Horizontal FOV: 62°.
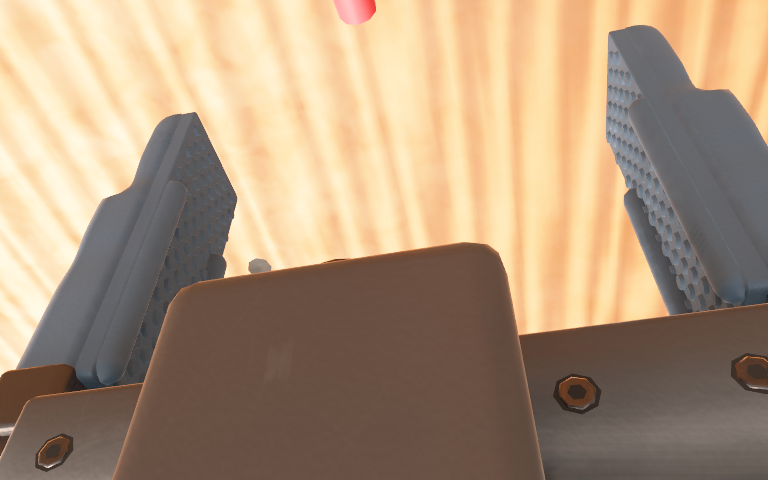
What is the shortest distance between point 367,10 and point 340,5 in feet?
0.04

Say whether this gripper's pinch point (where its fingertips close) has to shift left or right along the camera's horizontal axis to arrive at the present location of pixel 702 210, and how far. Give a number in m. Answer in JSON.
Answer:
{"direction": "right", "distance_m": 0.043}

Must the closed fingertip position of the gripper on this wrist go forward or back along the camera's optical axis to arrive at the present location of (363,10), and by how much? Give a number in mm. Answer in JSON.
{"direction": "forward", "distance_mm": 97}

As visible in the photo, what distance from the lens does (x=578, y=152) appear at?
1.254 feet

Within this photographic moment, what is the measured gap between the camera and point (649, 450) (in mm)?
62

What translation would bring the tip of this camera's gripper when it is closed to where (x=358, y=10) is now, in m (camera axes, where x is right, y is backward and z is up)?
(-0.015, -0.096, 0.061)

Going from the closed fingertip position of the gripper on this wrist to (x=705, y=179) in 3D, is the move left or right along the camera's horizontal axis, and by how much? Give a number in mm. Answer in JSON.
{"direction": "right", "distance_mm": 45}

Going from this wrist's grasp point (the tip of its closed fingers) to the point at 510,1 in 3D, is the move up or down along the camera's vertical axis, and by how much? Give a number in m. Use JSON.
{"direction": "up", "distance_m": 0.090}

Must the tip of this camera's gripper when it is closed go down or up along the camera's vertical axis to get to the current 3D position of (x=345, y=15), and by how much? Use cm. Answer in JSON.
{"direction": "up", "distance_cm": 6.0}

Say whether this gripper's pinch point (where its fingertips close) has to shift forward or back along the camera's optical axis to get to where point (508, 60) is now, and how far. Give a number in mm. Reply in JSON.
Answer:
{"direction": "forward", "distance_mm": 186}

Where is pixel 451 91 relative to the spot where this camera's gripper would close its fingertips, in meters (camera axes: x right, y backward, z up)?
(0.032, -0.199, 0.053)

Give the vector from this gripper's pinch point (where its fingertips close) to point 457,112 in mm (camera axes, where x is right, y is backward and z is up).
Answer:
(37, -208, 44)

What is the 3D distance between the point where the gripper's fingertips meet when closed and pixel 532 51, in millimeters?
209

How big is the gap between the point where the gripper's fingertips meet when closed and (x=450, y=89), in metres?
0.21

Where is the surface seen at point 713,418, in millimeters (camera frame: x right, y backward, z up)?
(32, -63, -17)

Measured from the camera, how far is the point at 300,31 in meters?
0.33

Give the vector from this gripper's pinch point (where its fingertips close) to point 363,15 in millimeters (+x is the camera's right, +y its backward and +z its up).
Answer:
(-13, -99, 60)

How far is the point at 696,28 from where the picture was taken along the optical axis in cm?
32.9
